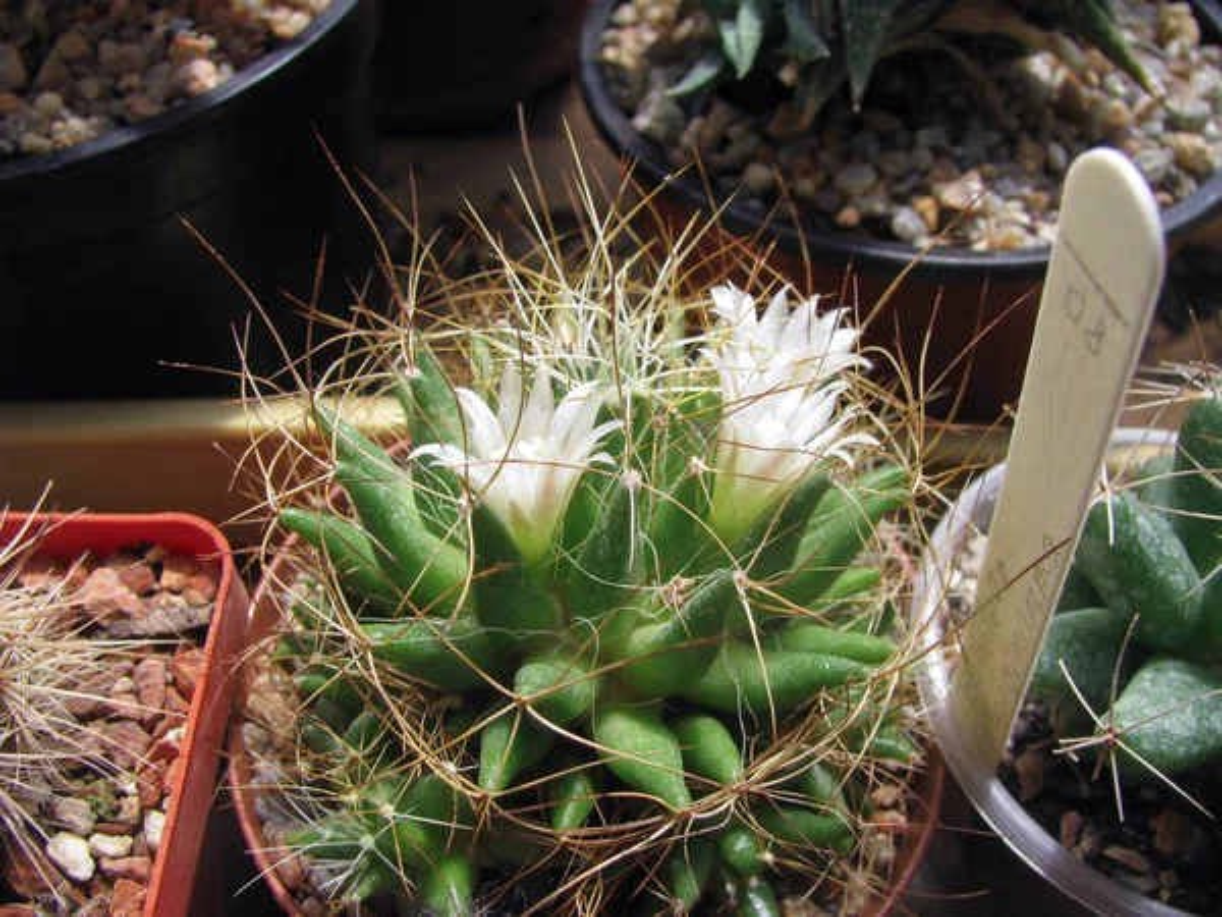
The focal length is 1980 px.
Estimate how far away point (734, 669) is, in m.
0.248
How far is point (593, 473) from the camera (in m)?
0.254
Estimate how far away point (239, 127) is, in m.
0.333
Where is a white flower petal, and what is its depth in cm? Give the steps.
Location: (508, 398)
Edge pixels: (481, 453), (512, 361)
Size in pixels = √((512 − 481)² + (453 − 361)²) = 97 px
Actual size ≈ 1.2 cm
Distance from the camera = focal length × actual size ÷ size in pixels = 1980 × 1.2 ÷ 97 = 24.5 cm
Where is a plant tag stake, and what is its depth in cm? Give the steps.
Location: (1060, 437)
Edge pixels: (980, 761), (1127, 162)
Size in pixels = √((1127 − 980)² + (761 − 162)²) = 617 px
Actual size ≈ 7.1 cm
Distance from the camera = focal length × actual size ÷ size in pixels = 1980 × 7.1 ÷ 617 = 22.8 cm
